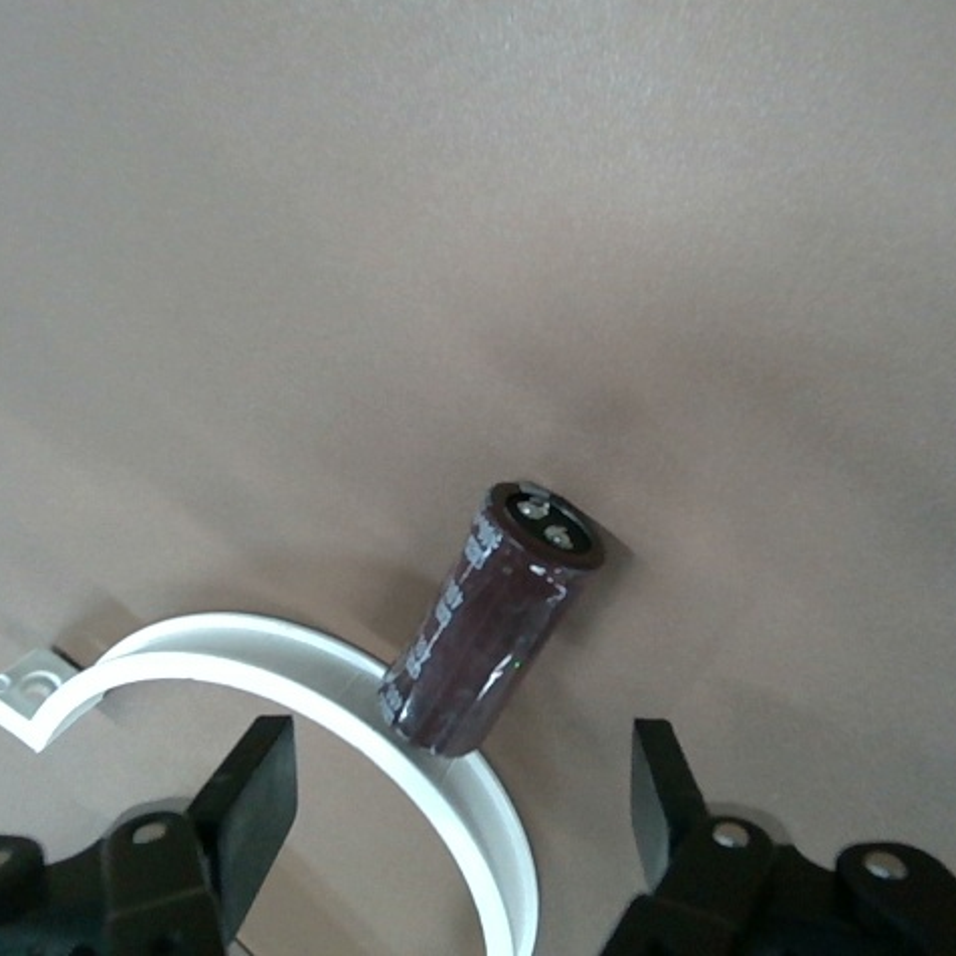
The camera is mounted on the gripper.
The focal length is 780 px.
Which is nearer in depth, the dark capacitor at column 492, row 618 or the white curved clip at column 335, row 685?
the dark capacitor
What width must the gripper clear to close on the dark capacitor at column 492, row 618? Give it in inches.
1.0 in
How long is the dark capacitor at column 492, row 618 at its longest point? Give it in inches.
2.6 in
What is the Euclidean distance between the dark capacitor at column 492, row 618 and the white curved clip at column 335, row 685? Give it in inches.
2.2 in
